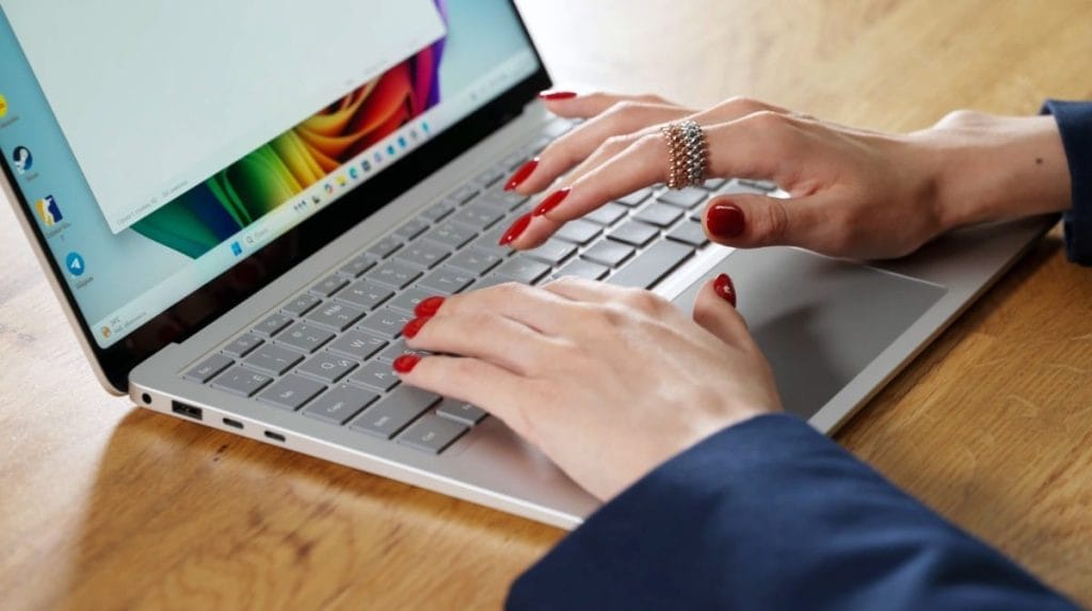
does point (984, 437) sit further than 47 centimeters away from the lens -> Yes.
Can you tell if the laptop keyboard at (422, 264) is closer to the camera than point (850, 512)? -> No.
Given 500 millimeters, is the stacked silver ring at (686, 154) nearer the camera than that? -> No.
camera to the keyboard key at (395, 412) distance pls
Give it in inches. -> 31.5 inches.
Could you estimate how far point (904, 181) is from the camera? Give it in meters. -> 0.867 meters.
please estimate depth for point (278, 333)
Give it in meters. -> 0.857 meters.
